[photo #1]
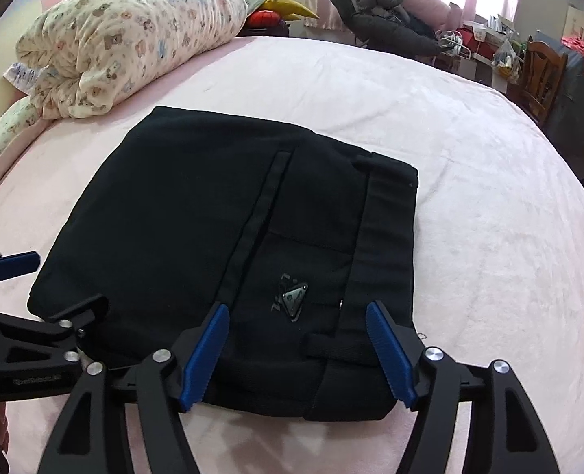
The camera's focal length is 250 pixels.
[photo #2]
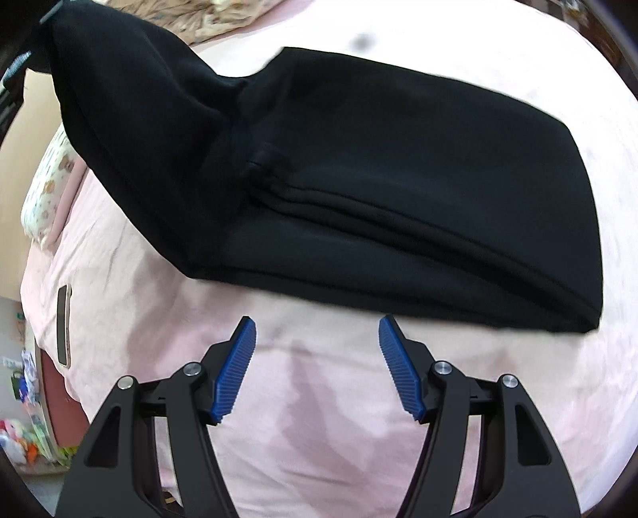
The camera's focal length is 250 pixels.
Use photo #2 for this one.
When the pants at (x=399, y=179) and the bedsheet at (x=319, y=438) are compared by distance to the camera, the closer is the bedsheet.
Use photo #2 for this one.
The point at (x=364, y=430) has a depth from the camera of 14 centimetres.
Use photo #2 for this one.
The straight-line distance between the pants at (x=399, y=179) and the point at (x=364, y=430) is 18 centimetres.
